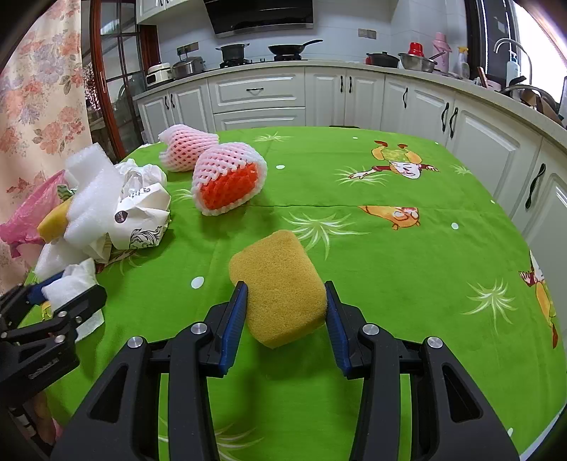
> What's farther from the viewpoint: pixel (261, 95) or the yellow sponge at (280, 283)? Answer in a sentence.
Pixel (261, 95) is deeper.
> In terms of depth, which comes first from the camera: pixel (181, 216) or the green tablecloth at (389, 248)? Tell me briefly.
Going with the green tablecloth at (389, 248).
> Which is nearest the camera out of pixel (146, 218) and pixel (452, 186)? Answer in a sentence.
Pixel (146, 218) is closest.
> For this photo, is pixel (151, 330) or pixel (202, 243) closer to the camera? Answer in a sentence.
Pixel (151, 330) is closer.
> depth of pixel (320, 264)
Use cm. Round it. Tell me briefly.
Approximately 17 centimeters.
